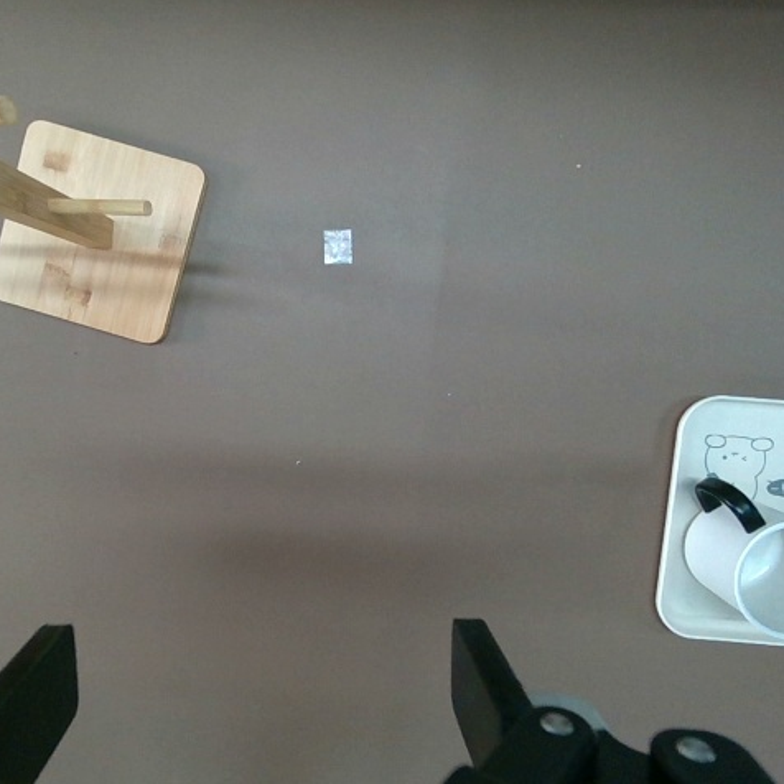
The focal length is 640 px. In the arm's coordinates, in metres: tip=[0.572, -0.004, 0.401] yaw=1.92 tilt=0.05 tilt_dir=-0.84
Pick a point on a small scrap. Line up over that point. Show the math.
Small scrap: pixel (340, 246)
Going straight down, the gripper lands at: (318, 417)
Error right in the image ≈ 0.020 m
Error up in the image ≈ 0.149 m
Image right, in the arm's axes = (cos(yaw), sin(yaw)) = (cos(1.92), sin(1.92)) = (-0.342, 0.940)
Image up, in the arm's axes = (-sin(yaw), cos(yaw)) = (-0.940, -0.342)
Move = error right × image right + error up × image up = 0.020 × (-0.342, 0.940) + 0.149 × (-0.940, -0.342) = (-0.147, -0.032) m
New position = tip + move = (0.572, -0.004) + (-0.147, -0.032) = (0.425, -0.036) m
Length of the move = √((-0.147)² + (-0.032)²) = 0.150 m
Lined up before the move (within 0.02 m)? 0.150 ≥ 0.02, so no
